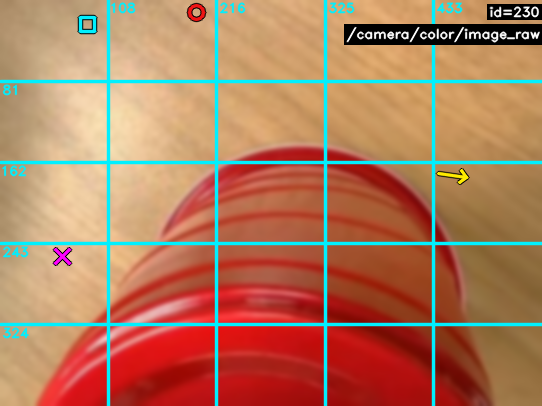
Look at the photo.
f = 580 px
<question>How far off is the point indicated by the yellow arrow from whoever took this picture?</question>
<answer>~17.2 cm</answer>
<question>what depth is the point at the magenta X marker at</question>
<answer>~18.2 cm</answer>
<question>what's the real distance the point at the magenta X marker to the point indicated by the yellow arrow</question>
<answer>~12.6 cm</answer>
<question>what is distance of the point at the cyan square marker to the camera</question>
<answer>~17.5 cm</answer>
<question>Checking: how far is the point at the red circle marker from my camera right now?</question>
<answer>~17.3 cm</answer>
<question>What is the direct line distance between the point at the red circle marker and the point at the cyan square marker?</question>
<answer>~3.3 cm</answer>
